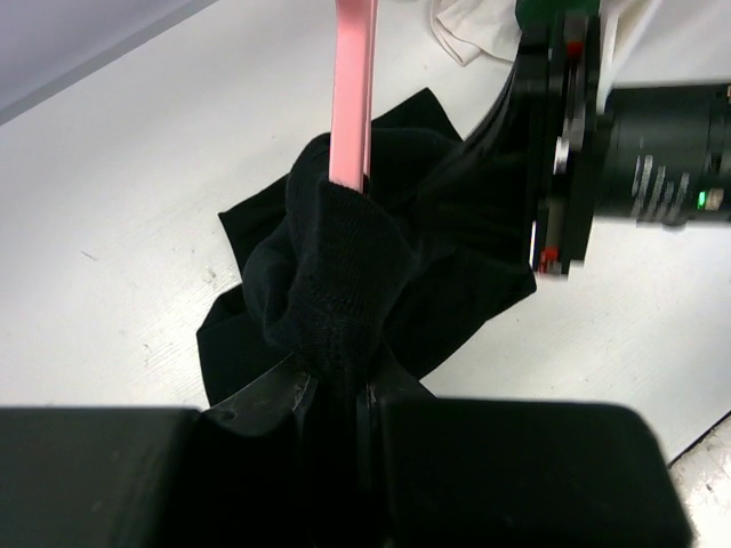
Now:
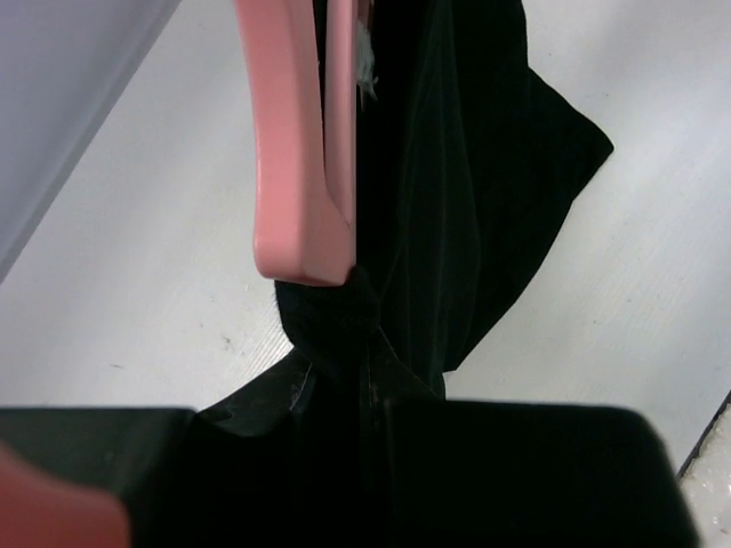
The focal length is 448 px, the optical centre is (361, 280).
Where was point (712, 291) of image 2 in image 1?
[654, 397]
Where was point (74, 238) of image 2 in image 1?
[98, 117]
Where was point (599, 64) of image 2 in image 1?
hidden
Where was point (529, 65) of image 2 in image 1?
hidden
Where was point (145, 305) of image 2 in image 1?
[144, 209]
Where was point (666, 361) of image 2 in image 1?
hidden
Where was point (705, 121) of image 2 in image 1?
[695, 256]
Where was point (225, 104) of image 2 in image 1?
[301, 62]
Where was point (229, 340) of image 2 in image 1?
[214, 275]
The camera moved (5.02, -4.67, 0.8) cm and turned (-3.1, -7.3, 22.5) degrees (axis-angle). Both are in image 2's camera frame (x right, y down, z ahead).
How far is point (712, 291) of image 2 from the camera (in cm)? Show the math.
In image 1: (654, 397)
Lens distortion: small
Without the rotation = (654, 397) rotated by (3.1, 7.3, -22.5) degrees = (761, 239)
Parallax in y = 239 - 291 = -52 px
Pixels from centre = 239 - 280 = -41 px
Depth = (focal length × move down - pixels from centre × move ahead) / parallax = (448 × (-4.67) - (-41) × 0.8) / (-52) = (-2092.16 - (-32.8)) / (-52) = -2059.36 / (-52) = 39.6 cm
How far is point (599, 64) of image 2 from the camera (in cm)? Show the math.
In image 1: hidden, so can't triangulate
Depth by eye ≈ 43.0 cm
